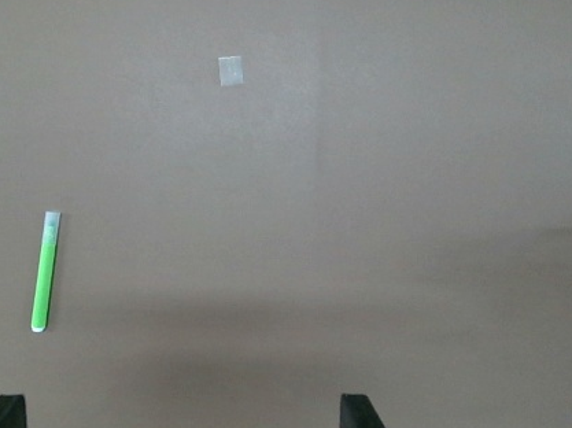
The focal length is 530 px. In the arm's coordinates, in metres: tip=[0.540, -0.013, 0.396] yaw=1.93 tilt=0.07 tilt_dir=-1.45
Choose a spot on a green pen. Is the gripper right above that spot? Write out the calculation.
Green pen: at (51, 222)
Spot straight below the gripper: (235, 236)
Error right in the picture ≈ -0.199 m
Error up in the picture ≈ 0.017 m
Picture right, in the arm's axes = (cos(yaw), sin(yaw)) = (cos(1.93), sin(1.93)) = (-0.352, 0.936)
Picture up, in the arm's axes = (-sin(yaw), cos(yaw)) = (-0.936, -0.352)
Move = error right * picture right + error up * picture up = -0.199 * (-0.352, 0.936) + 0.017 * (-0.936, -0.352) = (0.054, -0.192) m
Goal = tip + move = (0.540, -0.013) + (0.054, -0.192) = (0.594, -0.205) m
Distance to move = sqrt(0.054^2 + (-0.192)^2) = 0.199 m
Lined up (within 0.02 m)? 0.199 >= 0.02, so no
